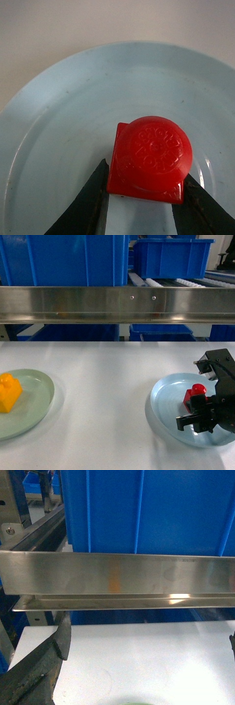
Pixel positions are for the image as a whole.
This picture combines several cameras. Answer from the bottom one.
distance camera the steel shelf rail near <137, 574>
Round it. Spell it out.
Twelve inches.
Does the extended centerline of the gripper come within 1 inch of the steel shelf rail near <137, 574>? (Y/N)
N.
